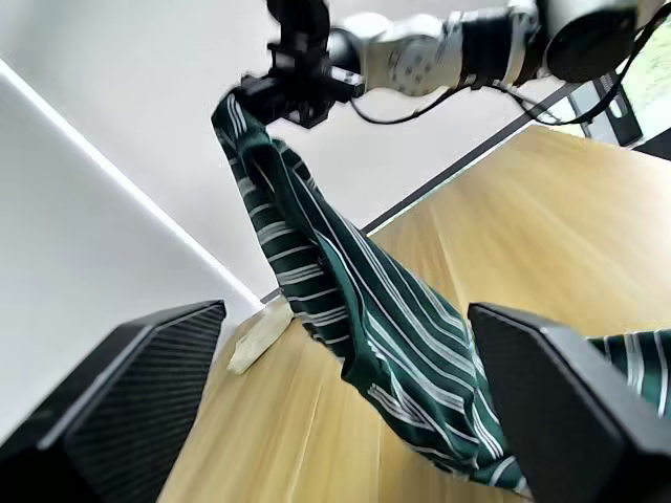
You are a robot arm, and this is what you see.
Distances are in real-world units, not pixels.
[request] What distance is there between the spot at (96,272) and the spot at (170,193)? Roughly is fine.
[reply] 0.30 m
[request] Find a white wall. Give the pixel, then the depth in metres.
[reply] (105,210), 0.83 m
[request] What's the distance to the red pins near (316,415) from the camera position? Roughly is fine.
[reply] No red pins visible
